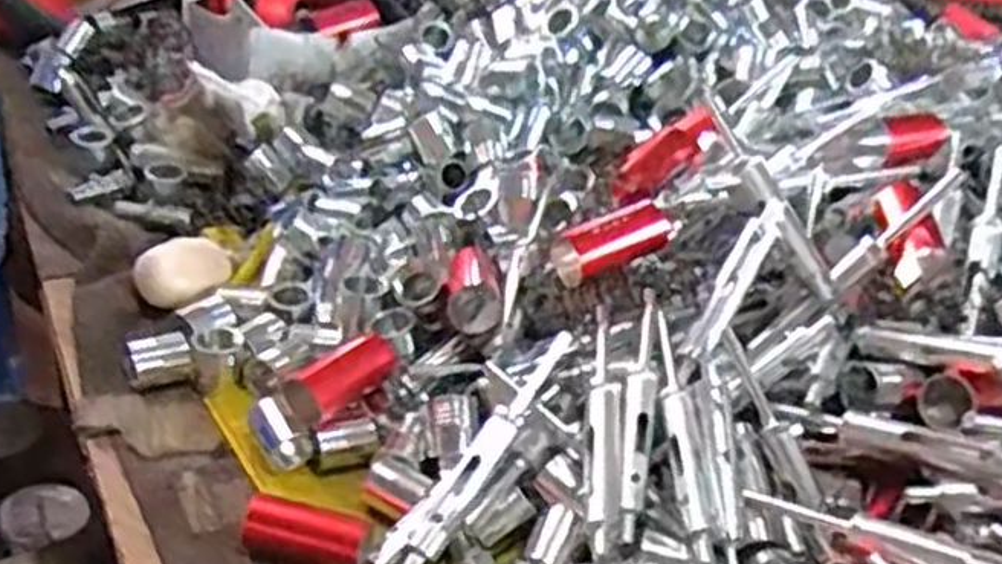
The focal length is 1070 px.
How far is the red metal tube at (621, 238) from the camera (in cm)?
60.3
